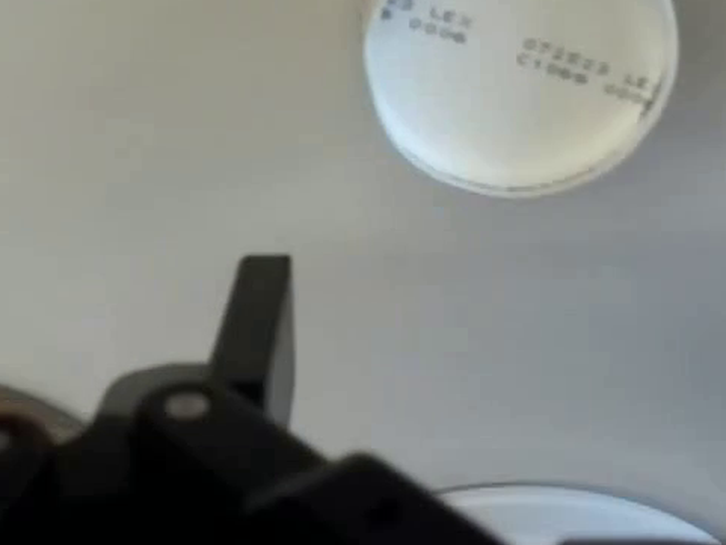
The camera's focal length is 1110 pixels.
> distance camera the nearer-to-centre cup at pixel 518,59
Roughly 208 mm.
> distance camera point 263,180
Roughly 352 mm.
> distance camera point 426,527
Roughly 91 mm.
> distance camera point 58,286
Roughly 377 mm.
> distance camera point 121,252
Roughly 369 mm.
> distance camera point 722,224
Roughly 356 mm.
